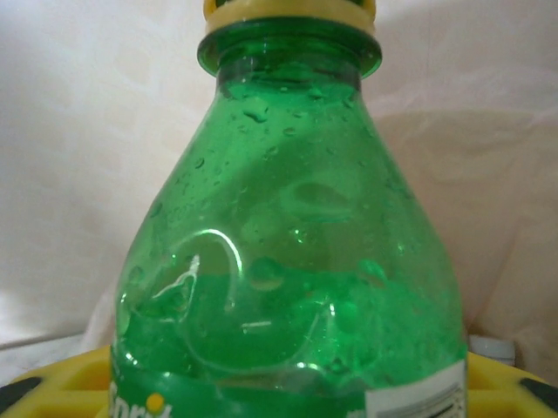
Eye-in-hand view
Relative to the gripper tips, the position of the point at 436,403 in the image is lower.
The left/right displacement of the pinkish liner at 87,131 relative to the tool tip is 160 millimeters left.
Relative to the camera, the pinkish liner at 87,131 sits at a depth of 280 millimeters.
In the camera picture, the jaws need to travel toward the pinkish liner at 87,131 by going up.
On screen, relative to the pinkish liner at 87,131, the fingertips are lower.
